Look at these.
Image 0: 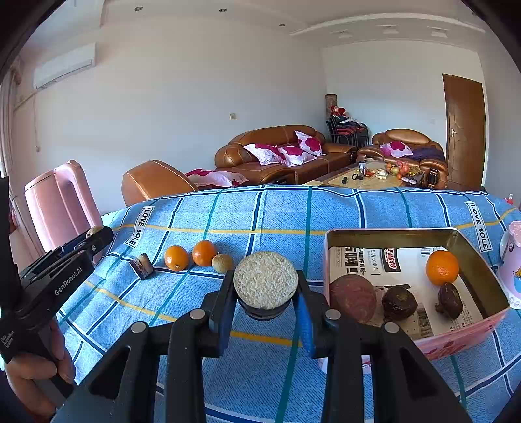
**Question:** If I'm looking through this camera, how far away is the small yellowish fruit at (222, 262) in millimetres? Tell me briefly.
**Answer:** Looks like 243 millimetres.

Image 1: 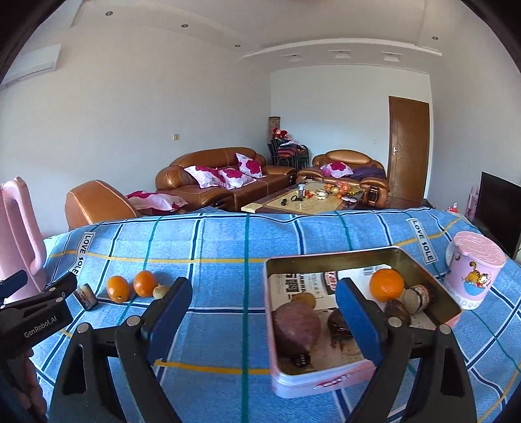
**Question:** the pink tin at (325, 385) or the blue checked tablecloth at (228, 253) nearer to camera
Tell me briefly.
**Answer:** Pretty sure it's the pink tin.

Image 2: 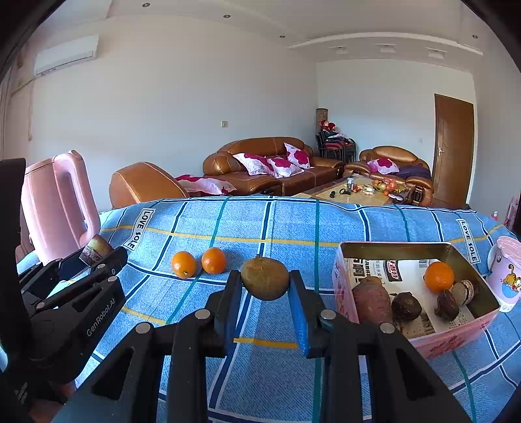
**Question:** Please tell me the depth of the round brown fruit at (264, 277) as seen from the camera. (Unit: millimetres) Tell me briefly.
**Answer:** It's 108 millimetres away.

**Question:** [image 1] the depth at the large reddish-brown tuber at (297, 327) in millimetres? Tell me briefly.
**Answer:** Somewhere near 140 millimetres.

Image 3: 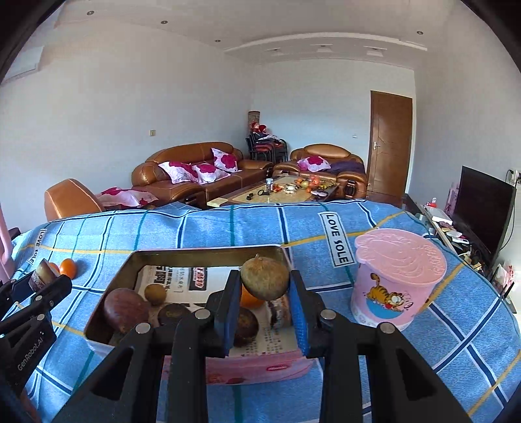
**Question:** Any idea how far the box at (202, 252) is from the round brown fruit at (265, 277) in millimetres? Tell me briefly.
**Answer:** That's roughly 157 millimetres.

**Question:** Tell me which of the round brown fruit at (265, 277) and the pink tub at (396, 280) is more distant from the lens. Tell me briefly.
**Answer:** The pink tub lies farther out.

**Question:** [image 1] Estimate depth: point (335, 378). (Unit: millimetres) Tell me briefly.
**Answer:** The camera is 105 millimetres from point (335, 378).

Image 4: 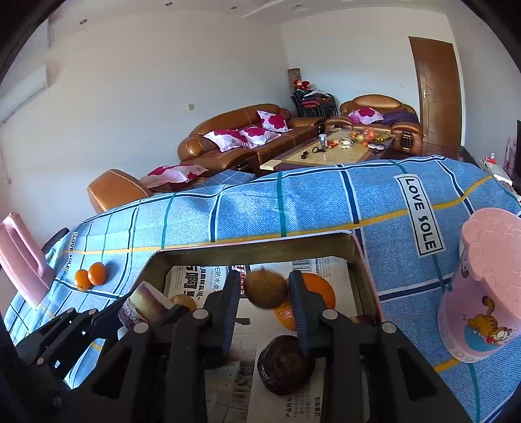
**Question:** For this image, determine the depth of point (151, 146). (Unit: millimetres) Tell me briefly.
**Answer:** The camera is 1986 millimetres from point (151, 146).

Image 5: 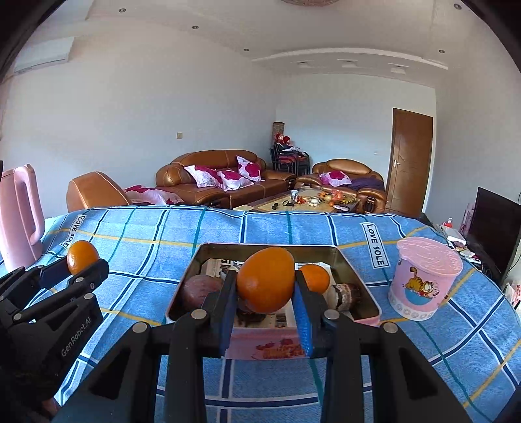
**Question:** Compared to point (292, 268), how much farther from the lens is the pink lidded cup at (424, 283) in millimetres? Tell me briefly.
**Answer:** The pink lidded cup at (424, 283) is farther by 55 millimetres.

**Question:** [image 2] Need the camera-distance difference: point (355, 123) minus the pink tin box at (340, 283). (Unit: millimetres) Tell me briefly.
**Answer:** 3238 millimetres.

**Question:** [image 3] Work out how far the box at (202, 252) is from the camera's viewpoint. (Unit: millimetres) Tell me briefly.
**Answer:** Maybe 244 millimetres.

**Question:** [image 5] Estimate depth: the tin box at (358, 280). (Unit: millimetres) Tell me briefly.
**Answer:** Maybe 205 millimetres.

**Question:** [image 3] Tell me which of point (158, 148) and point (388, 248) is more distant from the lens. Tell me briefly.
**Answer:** Point (158, 148), it's more distant.

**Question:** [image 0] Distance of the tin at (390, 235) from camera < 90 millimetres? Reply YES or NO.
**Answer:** NO

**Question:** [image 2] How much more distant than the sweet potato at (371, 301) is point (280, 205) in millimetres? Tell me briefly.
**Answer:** Approximately 178 millimetres.

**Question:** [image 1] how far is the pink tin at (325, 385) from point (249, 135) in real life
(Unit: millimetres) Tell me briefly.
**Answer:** Roughly 3963 millimetres.

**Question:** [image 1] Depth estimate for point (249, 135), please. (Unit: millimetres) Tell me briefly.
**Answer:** It's 3608 millimetres away.

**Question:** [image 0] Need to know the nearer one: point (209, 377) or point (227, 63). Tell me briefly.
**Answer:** I'd say point (209, 377).

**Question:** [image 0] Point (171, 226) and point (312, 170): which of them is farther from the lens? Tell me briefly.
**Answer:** Point (312, 170).

